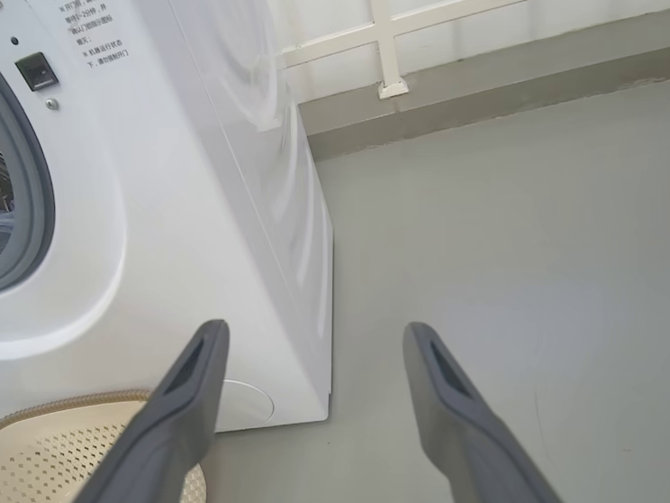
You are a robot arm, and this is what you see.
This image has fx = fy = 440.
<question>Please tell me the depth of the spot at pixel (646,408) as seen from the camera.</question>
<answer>430 millimetres or so.</answer>
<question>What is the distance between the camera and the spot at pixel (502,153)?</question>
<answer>845 millimetres from the camera.</answer>
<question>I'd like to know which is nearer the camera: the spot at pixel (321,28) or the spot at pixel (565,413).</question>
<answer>It's the spot at pixel (565,413).</answer>
